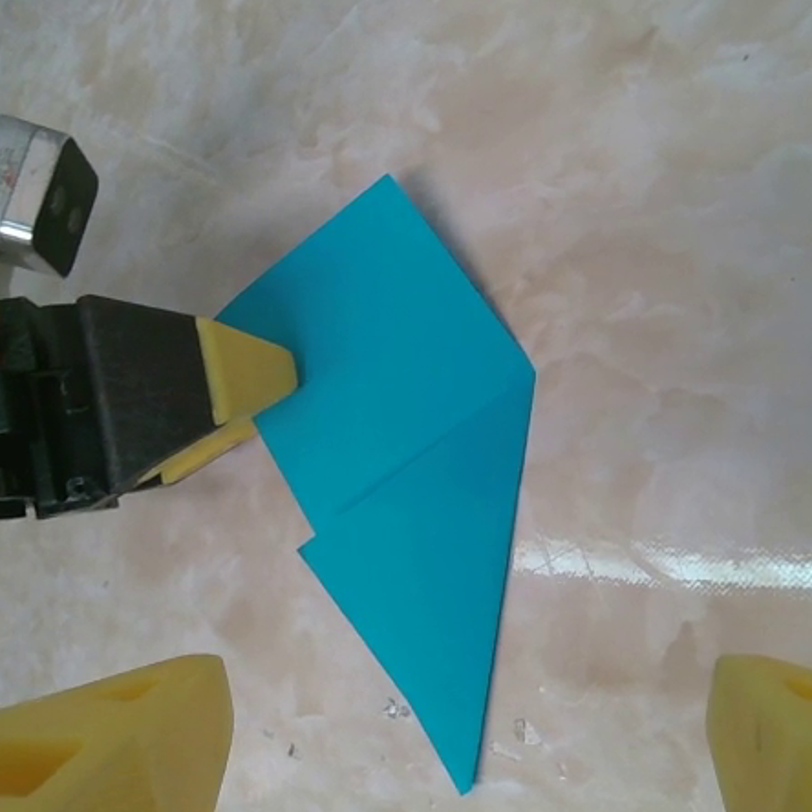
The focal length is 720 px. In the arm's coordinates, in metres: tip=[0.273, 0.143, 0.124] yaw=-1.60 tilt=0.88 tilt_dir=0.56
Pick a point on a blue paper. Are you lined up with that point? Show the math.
Blue paper: at (399, 438)
Going straight down, the gripper lands at: (718, 643)
Gap right in the image ≈ -0.101 m
Gap up in the image ≈ 0.066 m
Image right, in the arm's axes = (cos(yaw), sin(yaw)) = (cos(-1.60), sin(-1.60)) = (-0.029, -1.000)
Image up, in the arm's axes = (-sin(yaw), cos(yaw)) = (1.000, -0.029)
Move = gap right × image right + gap up × image up = -0.101 × (-0.029, -1.000) + 0.066 × (1.000, -0.029) = (0.069, 0.099) m
Goal = tip + move = (0.273, 0.143) + (0.069, 0.099) = (0.342, 0.242) m
Length of the move = √(0.069² + 0.099²) = 0.121 m
Lined up (within 0.02 m)? 0.121 ≥ 0.02, so no
